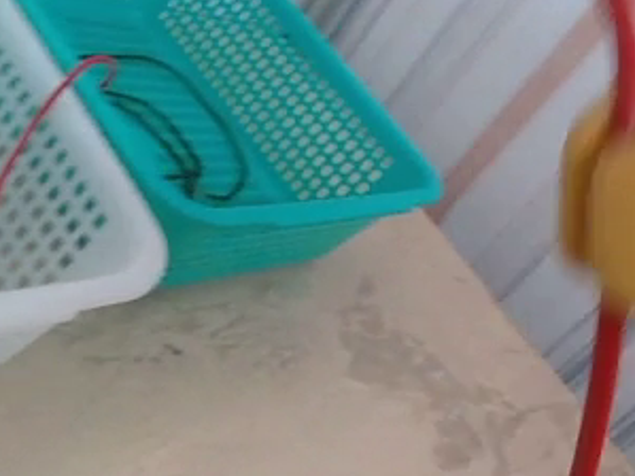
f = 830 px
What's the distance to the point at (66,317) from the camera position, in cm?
roughly 33.2 cm

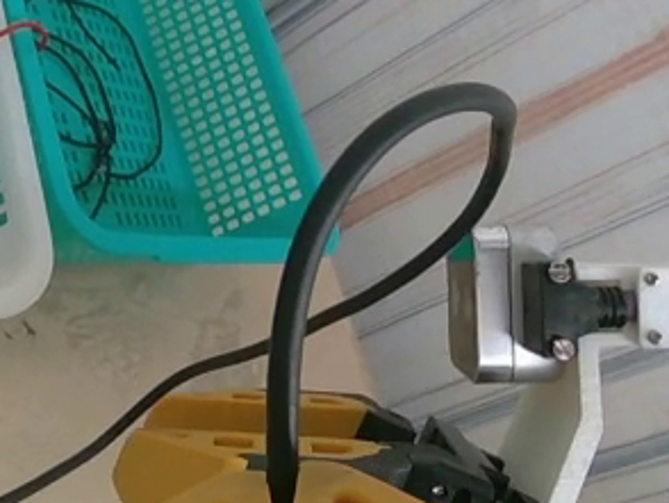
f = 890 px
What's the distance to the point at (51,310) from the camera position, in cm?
roughly 54.0 cm

